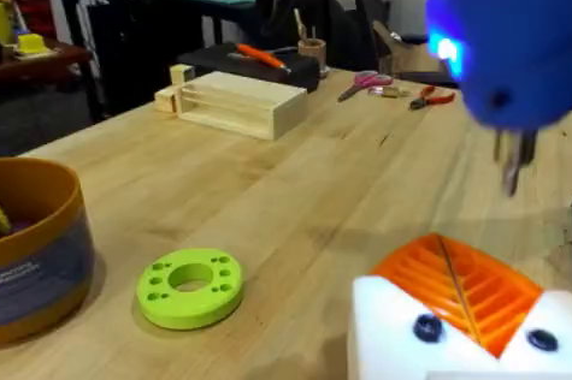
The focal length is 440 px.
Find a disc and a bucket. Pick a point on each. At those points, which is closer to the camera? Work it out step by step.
Disc: at (189, 288), depth ≈ 39.1 cm
Bucket: at (23, 266), depth ≈ 30.3 cm
Depths: 30.3 < 39.1
Closer: bucket
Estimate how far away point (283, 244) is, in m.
0.46
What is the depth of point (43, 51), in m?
1.38
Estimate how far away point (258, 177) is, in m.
0.57
